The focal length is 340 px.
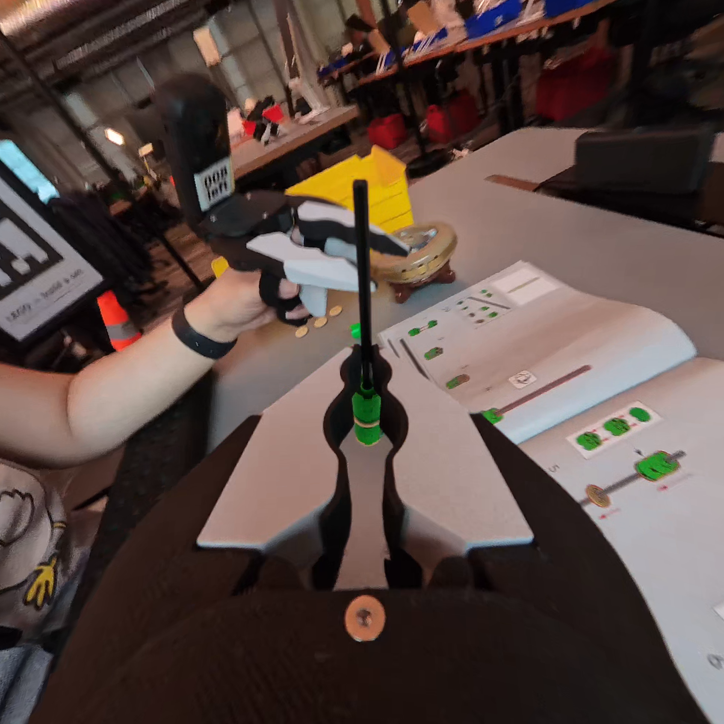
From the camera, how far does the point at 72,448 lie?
370 millimetres

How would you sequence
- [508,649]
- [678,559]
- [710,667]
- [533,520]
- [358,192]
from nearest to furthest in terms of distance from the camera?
[508,649]
[533,520]
[358,192]
[710,667]
[678,559]

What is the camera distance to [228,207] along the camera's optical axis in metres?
0.29

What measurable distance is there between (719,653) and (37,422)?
523 millimetres

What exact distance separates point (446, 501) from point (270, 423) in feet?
0.16

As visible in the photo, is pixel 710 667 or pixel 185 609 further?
pixel 710 667

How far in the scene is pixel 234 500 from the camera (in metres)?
0.07

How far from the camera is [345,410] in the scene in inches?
4.09

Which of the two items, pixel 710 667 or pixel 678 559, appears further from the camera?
pixel 678 559

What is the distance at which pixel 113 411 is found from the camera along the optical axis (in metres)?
0.37

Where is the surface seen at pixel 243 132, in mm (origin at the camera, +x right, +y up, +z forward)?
(-975, 1894, 3002)

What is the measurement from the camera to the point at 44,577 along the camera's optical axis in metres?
0.27

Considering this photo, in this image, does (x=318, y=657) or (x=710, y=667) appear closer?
(x=318, y=657)

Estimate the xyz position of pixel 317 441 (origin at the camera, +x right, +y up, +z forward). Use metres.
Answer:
(-0.011, -0.020, 0.087)

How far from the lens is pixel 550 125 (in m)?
2.75

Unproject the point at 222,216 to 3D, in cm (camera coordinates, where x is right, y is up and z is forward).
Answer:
(-11.0, 11.5, 28.4)

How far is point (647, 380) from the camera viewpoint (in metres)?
0.22

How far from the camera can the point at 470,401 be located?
252 millimetres

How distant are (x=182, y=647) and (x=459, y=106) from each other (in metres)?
4.22

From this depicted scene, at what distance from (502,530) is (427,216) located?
1.883 ft

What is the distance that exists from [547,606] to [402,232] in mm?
415

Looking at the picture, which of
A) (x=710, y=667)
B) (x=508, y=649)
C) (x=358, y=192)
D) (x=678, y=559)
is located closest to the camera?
(x=508, y=649)

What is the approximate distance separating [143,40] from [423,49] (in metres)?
4.69
